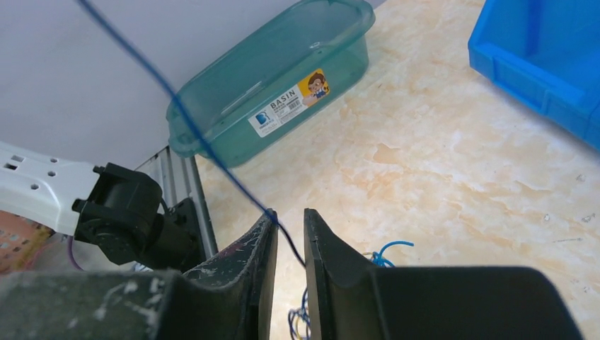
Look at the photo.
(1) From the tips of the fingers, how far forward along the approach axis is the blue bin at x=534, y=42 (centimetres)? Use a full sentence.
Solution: Only counting the approach direction, the blue bin at x=534, y=42 is forward of the fingertip plane by 24.9 cm.
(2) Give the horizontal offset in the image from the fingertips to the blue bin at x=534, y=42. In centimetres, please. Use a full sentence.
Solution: The lateral offset of the blue bin at x=534, y=42 from the gripper fingertips is 26.8 cm to the right.
